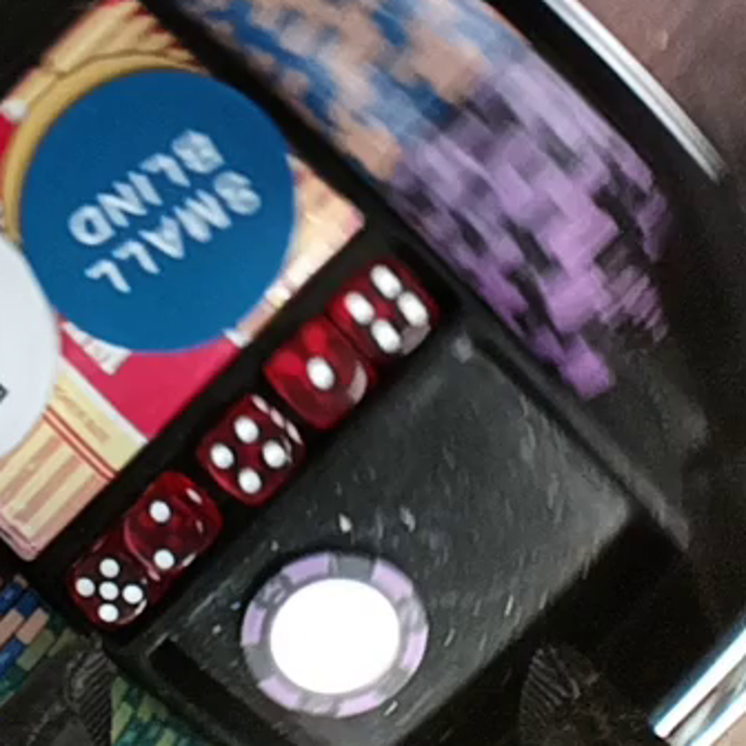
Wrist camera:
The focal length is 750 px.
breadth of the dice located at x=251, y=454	0.017 m
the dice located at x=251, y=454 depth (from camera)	0.141 m
